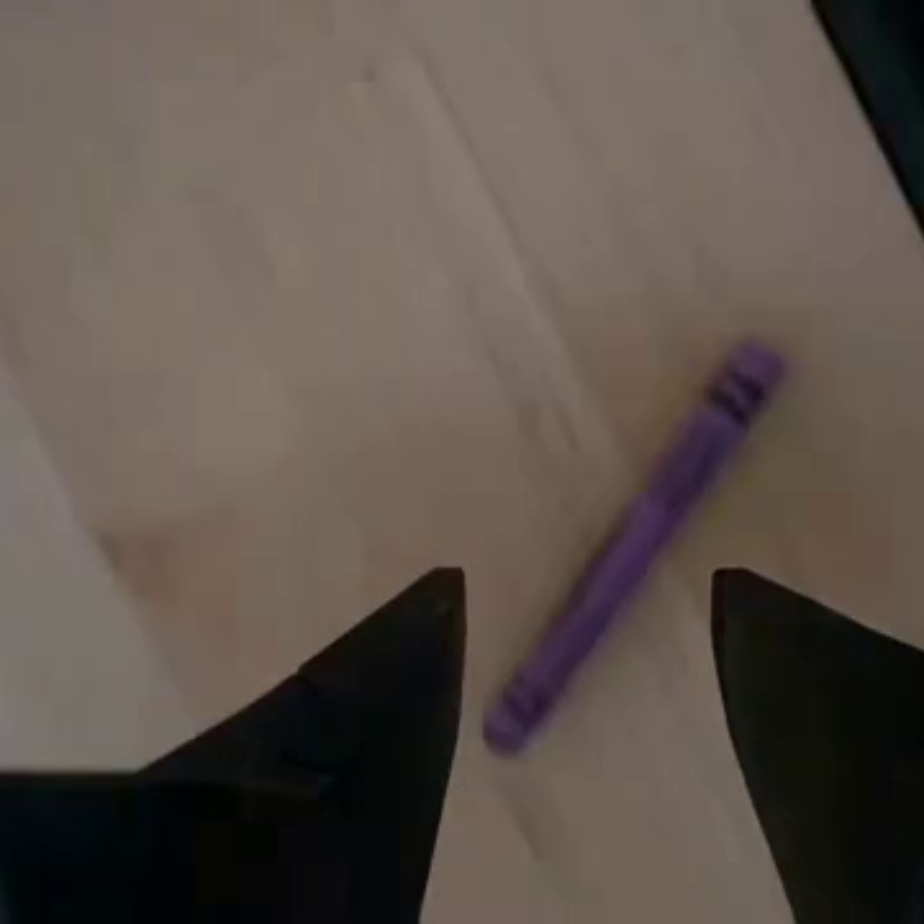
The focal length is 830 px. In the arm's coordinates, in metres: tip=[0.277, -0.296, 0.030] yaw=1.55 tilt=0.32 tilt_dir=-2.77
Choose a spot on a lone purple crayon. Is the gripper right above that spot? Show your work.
Lone purple crayon: pixel (635, 545)
Spot straight below the gripper: (614, 575)
Offset right in the picture ≈ 0.003 m
Offset up in the picture ≈ 0.005 m
Picture right, in the arm's axes = (cos(yaw), sin(yaw)) = (cos(1.55), sin(1.55)) = (0.021, 1.000)
Picture up, in the arm's axes = (-sin(yaw), cos(yaw)) = (-1.000, 0.021)
Move = offset right * picture right + offset up * picture up = 0.003 * (0.021, 1.000) + 0.005 * (-1.000, 0.021) = (-0.005, 0.003) m
New position = tip + move = (0.277, -0.296) + (-0.005, 0.003) = (0.272, -0.293) m
Distance to move = sqrt((-0.005)^2 + 0.003^2) = 0.006 m
Lined up (within 0.02 m)? 0.006 < 0.02, so yes
